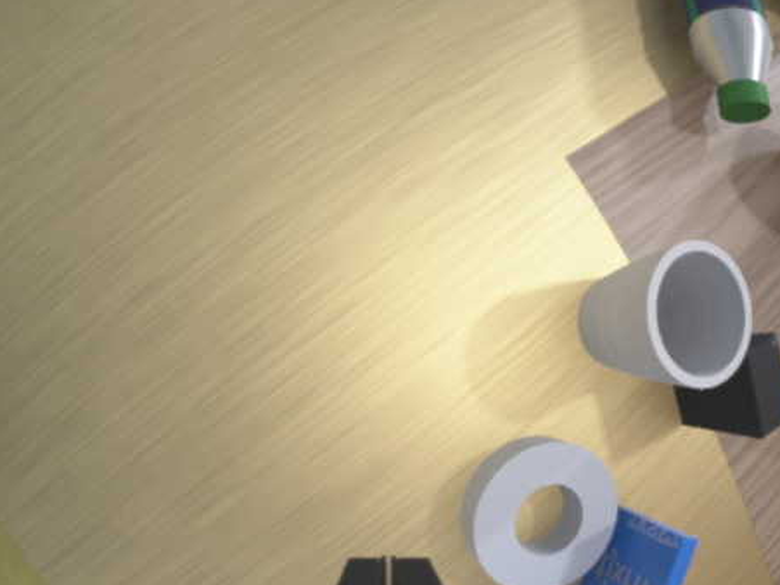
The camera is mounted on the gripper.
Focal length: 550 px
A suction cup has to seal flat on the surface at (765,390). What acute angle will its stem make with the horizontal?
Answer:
89°.
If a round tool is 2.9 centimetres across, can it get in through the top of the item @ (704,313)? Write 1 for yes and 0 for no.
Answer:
1
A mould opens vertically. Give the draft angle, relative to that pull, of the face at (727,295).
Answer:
2°.
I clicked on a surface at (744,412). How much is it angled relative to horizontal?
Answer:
90°.
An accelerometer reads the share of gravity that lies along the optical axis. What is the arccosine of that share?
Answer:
11°.
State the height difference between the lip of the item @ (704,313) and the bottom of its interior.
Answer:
5.5 centimetres.
